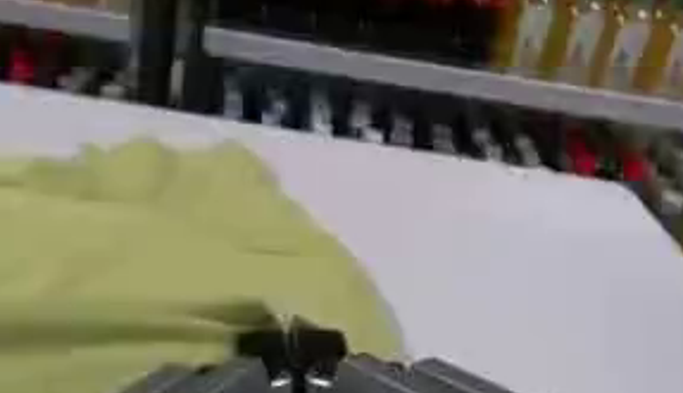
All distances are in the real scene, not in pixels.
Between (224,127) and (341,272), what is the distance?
0.25 m

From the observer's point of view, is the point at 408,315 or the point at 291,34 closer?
the point at 408,315

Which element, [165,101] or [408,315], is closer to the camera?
[408,315]

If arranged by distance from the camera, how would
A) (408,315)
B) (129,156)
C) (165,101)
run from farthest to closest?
(165,101) > (129,156) > (408,315)

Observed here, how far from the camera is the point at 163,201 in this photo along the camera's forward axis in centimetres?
52.1

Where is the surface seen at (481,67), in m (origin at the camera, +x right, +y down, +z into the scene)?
(0.206, -0.192, 1.196)

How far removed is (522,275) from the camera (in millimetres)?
544

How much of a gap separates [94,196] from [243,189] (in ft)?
0.33

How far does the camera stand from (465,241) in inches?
22.40

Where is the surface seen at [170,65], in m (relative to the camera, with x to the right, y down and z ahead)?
(-0.241, -0.183, 1.082)

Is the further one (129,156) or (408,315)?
(129,156)

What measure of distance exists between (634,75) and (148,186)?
0.90 m

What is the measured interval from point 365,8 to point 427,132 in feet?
0.97

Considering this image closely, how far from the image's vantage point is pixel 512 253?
570mm

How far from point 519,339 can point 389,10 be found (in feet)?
2.56

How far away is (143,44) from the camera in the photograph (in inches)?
41.74

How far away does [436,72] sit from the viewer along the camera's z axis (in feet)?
3.83

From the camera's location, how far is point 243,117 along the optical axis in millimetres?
1337

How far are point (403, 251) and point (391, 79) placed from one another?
2.220ft

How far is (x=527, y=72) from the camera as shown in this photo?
1.20m

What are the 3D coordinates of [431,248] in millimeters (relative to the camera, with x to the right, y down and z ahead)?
(61, 36, 551)

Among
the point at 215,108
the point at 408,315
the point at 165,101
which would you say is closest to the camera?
the point at 408,315

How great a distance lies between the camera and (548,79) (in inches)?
47.48
